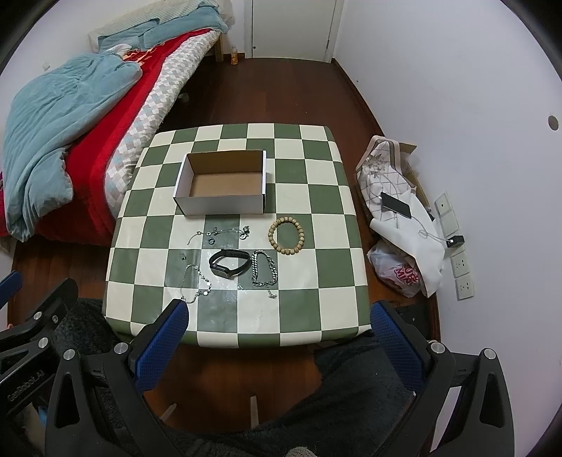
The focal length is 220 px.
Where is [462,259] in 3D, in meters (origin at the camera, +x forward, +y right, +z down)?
(0.631, 0.725, 0.083)

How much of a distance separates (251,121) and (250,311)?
1243 mm

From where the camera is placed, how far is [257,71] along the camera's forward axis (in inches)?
62.31

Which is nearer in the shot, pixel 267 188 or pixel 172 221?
pixel 172 221

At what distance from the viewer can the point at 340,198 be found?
493 mm

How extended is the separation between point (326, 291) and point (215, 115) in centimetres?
136.8

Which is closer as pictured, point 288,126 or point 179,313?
point 179,313

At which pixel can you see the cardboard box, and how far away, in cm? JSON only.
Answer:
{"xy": [221, 183], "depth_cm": 48.6}

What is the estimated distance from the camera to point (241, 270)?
0.396 m

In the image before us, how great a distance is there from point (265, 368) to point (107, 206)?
0.776 m

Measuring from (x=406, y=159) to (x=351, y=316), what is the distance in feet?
2.841

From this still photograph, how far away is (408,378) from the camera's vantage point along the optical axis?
63mm

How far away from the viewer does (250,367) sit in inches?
27.99

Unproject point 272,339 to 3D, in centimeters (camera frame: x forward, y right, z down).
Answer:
(36.4, -1.3, 18.1)

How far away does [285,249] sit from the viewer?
1.404 ft

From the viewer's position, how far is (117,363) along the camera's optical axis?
0.168 feet

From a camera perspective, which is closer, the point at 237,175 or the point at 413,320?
the point at 237,175

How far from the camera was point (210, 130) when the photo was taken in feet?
1.851
